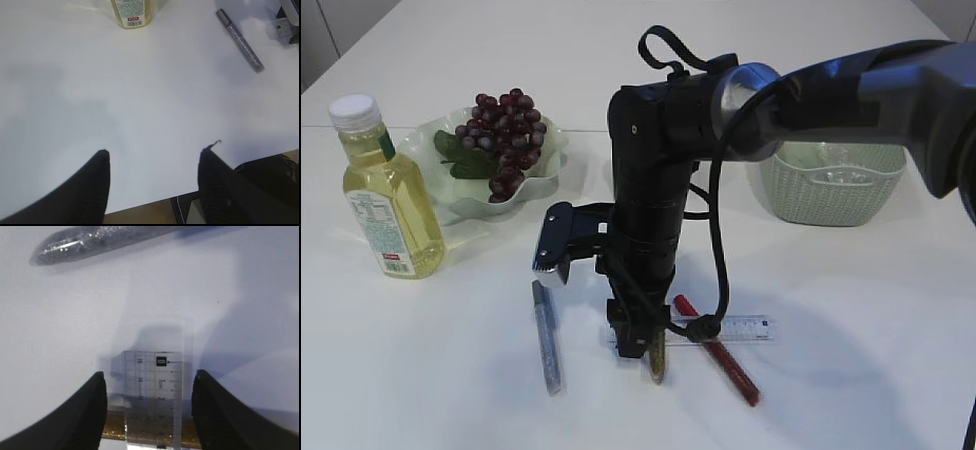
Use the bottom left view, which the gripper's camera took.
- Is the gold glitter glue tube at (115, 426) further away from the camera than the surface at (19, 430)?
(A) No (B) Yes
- A
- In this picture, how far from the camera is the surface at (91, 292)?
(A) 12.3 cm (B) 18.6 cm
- A
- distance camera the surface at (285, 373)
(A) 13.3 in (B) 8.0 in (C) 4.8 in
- C
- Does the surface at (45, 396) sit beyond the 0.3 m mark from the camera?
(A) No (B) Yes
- A
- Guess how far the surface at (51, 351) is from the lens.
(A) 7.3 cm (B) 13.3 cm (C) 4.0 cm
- B
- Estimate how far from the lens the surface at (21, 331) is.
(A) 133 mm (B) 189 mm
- A
